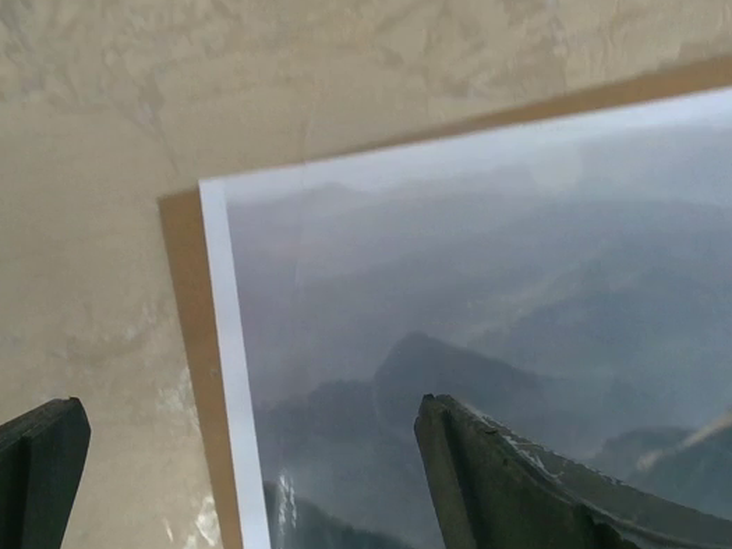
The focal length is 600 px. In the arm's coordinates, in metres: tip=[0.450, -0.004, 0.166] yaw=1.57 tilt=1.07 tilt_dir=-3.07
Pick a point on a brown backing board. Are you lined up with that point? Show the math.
Brown backing board: pixel (714, 73)
Where the gripper would land if it went straight down: (306, 431)
Offset right in the picture ≈ 0.209 m
Offset up in the picture ≈ 0.176 m
Picture right, in the arm's axes = (cos(yaw), sin(yaw)) = (cos(1.57), sin(1.57)) = (0.001, 1.000)
Picture up, in the arm's axes = (-sin(yaw), cos(yaw)) = (-1.000, 0.001)
Move = offset right × picture right + offset up × picture up = 0.209 × (0.001, 1.000) + 0.176 × (-1.000, 0.001) = (-0.176, 0.209) m
Target = tip + move = (0.450, -0.004) + (-0.176, 0.209) = (0.274, 0.205) m
Distance to move = √((-0.176)² + 0.209²) = 0.273 m
Lined up (within 0.02 m)? 0.273 ≥ 0.02, so no
